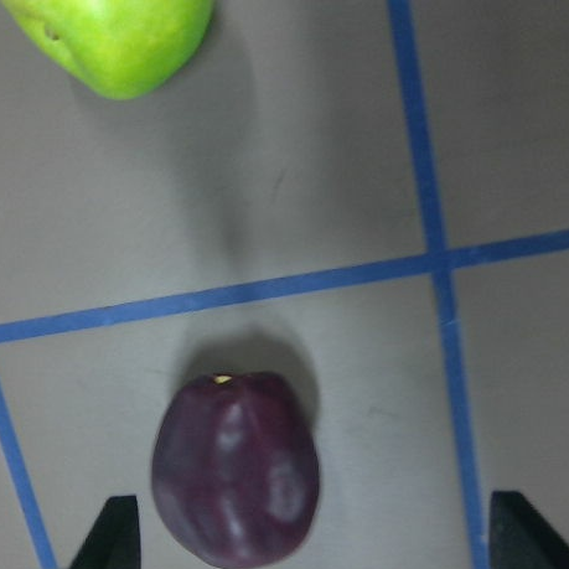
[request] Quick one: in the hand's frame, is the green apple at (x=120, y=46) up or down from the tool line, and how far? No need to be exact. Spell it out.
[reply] One hundred forty-five millimetres up.
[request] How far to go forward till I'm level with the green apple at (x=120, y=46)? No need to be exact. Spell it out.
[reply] Sixty-nine millimetres.
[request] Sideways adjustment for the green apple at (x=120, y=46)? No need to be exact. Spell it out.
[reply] Sixty-seven millimetres to the left.
